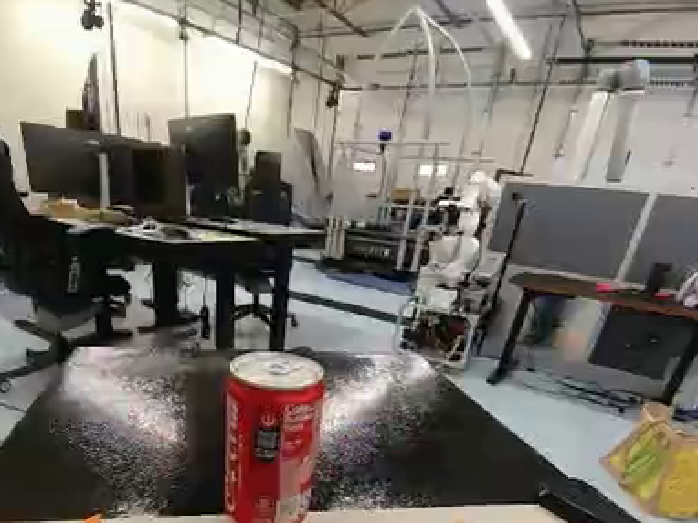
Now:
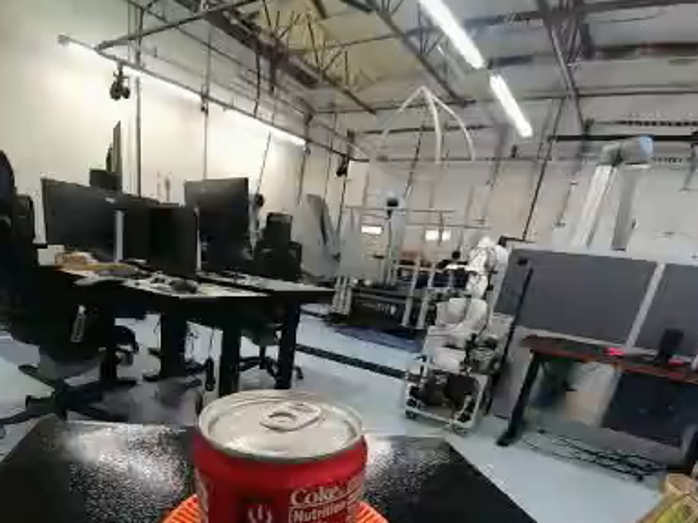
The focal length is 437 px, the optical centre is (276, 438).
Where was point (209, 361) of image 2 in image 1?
[204, 309]
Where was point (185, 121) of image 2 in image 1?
[163, 51]
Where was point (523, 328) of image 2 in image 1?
[515, 265]
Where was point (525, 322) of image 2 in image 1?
[517, 260]
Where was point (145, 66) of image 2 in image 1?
out of view
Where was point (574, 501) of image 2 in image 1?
[557, 433]
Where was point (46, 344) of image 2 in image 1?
[42, 297]
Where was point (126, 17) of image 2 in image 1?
out of view
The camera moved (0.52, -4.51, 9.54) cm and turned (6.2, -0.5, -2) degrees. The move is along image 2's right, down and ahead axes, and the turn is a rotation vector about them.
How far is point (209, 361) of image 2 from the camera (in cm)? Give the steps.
In image 1: (204, 309)
Lens distortion: small
Corrected for the turn = (204, 309) rotated by (-6.2, 0.5, 2) degrees = (213, 357)
Disparity in x = 213 - 209 = 4 px, too small to triangulate
Depth ≈ 352.2 cm
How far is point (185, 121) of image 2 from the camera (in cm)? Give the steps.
In image 1: (163, 51)
Lens distortion: small
Corrected for the turn = (163, 51) rotated by (-6.2, 0.5, 2) degrees = (188, 126)
Disparity in y = 126 - 121 = 5 px, too small to triangulate
Depth ≈ 602.2 cm
